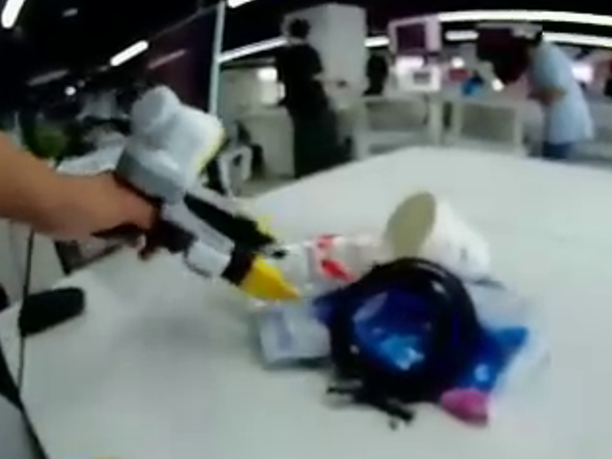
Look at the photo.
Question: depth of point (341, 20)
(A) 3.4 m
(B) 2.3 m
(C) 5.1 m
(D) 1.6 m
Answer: (C)

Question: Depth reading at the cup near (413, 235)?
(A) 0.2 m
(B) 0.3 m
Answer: (B)

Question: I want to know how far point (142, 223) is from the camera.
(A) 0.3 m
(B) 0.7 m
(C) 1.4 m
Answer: (A)

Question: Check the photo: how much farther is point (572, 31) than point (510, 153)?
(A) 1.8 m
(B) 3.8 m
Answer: (A)

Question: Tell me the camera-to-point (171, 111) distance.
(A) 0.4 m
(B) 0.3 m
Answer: (B)

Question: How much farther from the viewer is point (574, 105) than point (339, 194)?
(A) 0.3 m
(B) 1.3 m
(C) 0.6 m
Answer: (B)

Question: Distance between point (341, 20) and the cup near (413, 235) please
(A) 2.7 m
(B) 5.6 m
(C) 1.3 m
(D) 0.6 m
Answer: (B)

